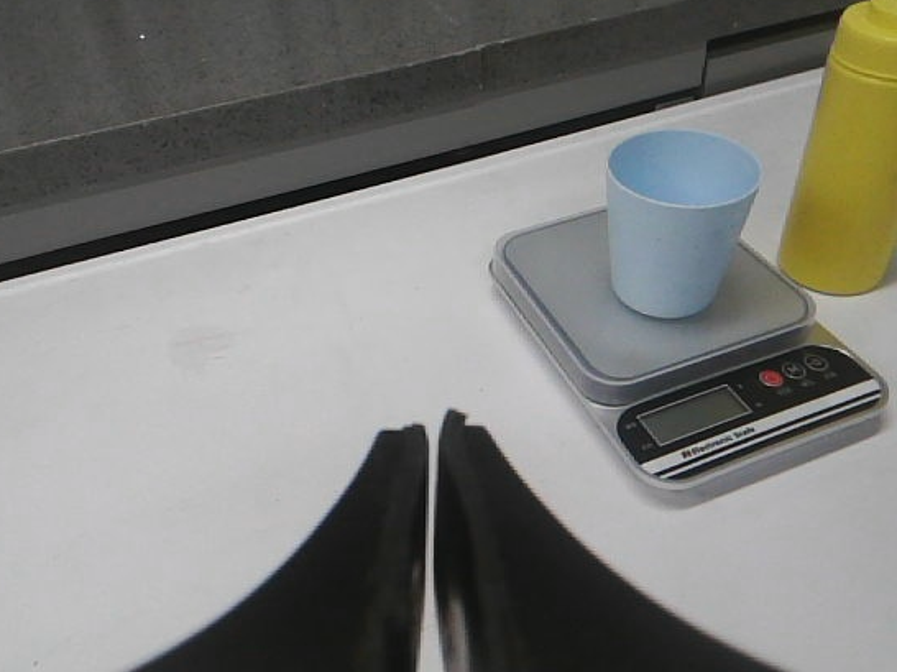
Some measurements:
Check the length of the cup near (682, 186). Round it. -> 0.10 metres
What width must the gripper clear to close on the cup near (682, 186)? Round it. -> 0.07 metres
how far apart the scale near (723, 396) and the cup near (682, 186)
Round it. -> 0.12 metres
